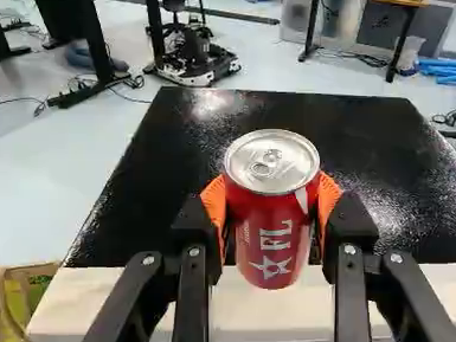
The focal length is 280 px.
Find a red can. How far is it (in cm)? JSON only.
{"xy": [273, 228], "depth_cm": 16.6}
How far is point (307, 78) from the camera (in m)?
2.57
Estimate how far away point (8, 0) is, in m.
3.84
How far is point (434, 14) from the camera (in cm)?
279.1
